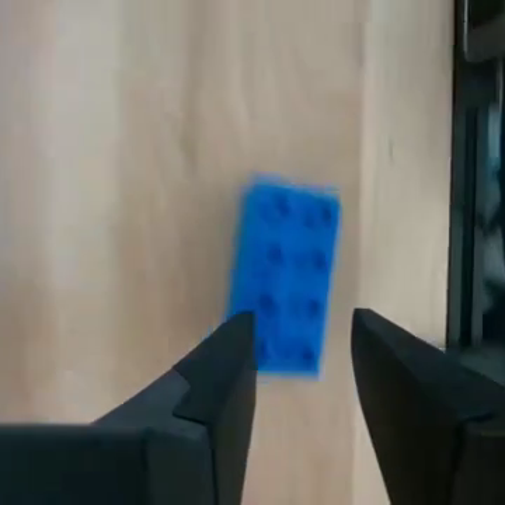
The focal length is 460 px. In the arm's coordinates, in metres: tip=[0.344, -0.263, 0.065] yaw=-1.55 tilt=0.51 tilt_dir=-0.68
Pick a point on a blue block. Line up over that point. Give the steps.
Blue block: at (286, 275)
Spot straight below the gripper: (226, 312)
Error right in the picture ≈ 0.012 m
Error up in the picture ≈ 0.014 m
Picture right, in the arm's axes = (cos(yaw), sin(yaw)) = (cos(-1.55), sin(-1.55)) = (0.021, -1.000)
Picture up, in the arm's axes = (-sin(yaw), cos(yaw)) = (1.000, 0.021)
Move = error right × picture right + error up × picture up = 0.012 × (0.021, -1.000) + 0.014 × (1.000, 0.021) = (0.014, -0.012) m
New position = tip + move = (0.344, -0.263) + (0.014, -0.012) = (0.358, -0.275) m
Length of the move = √(0.014² + (-0.012)²) = 0.018 m
Lined up to begin with (within 0.02 m)? 0.018 < 0.02, so yes
